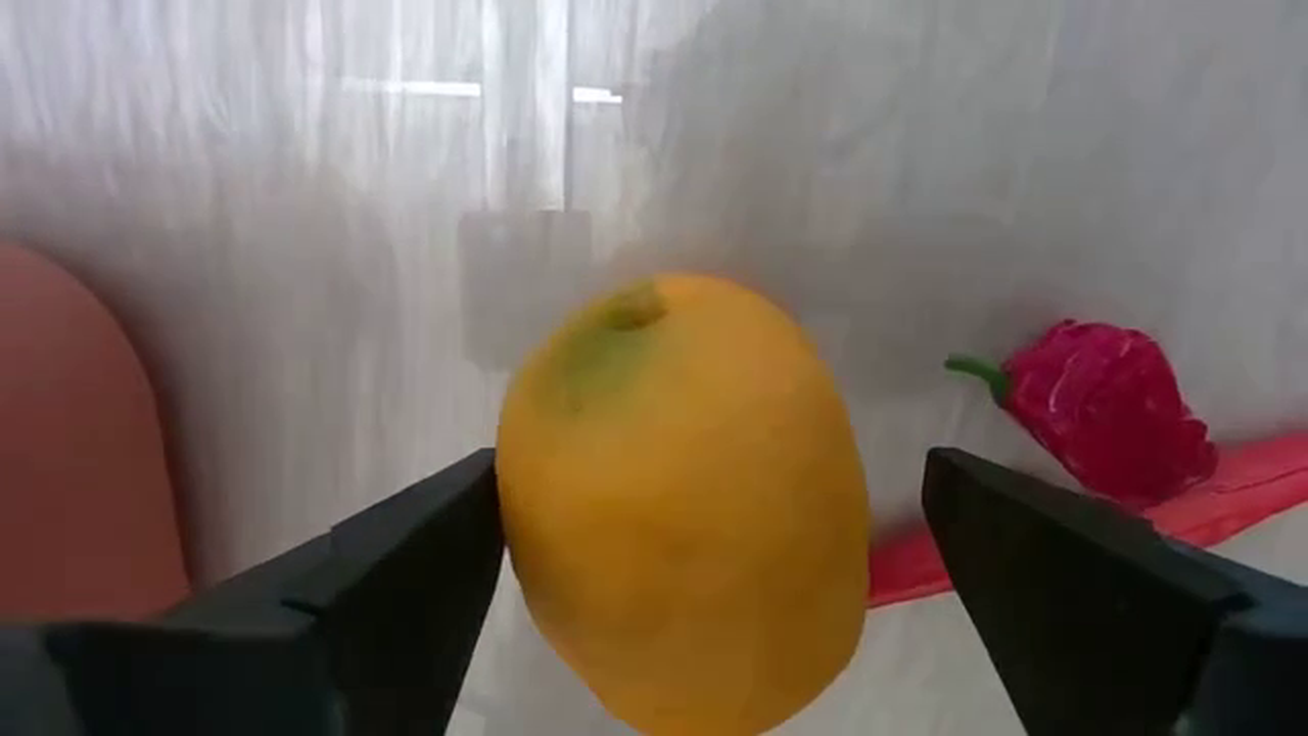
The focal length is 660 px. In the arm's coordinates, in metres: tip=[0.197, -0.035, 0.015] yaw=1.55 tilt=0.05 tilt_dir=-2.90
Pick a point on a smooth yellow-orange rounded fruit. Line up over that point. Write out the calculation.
Smooth yellow-orange rounded fruit: at (685, 501)
Spot straight below the gripper: (720, 490)
Gap right in the picture ≈ -0.006 m
Gap up in the picture ≈ 0.012 m
Picture right, in the arm's axes = (cos(yaw), sin(yaw)) = (cos(1.55), sin(1.55)) = (0.021, 1.000)
Picture up, in the arm's axes = (-sin(yaw), cos(yaw)) = (-1.000, 0.021)
Move = gap right · picture right + gap up · picture up = -0.006 · (0.021, 1.000) + 0.012 · (-1.000, 0.021) = (-0.012, -0.006) m
New position = tip + move = (0.197, -0.035) + (-0.012, -0.006) = (0.185, -0.041) m
Distance to move = √((-0.012)² + (-0.006)²) = 0.013 m
Lined up before moving (within 0.02 m)? 0.013 < 0.02, so yes
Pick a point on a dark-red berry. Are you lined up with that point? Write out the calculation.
Dark-red berry: at (1106, 405)
Spot straight below the gripper: (720, 490)
Gap right in the picture ≈ 0.062 m
Gap up in the picture ≈ 0.014 m
Picture right, in the arm's axes = (cos(yaw), sin(yaw)) = (cos(1.55), sin(1.55)) = (0.021, 1.000)
Picture up, in the arm's axes = (-sin(yaw), cos(yaw)) = (-1.000, 0.021)
Move = gap right · picture right + gap up · picture up = 0.062 · (0.021, 1.000) + 0.014 · (-1.000, 0.021) = (-0.013, 0.062) m
New position = tip + move = (0.197, -0.035) + (-0.013, 0.062) = (0.184, 0.027) m
Distance to move = √((-0.013)² + 0.062²) = 0.063 m
Lined up (within 0.02 m)? 0.063 ≥ 0.02, so no
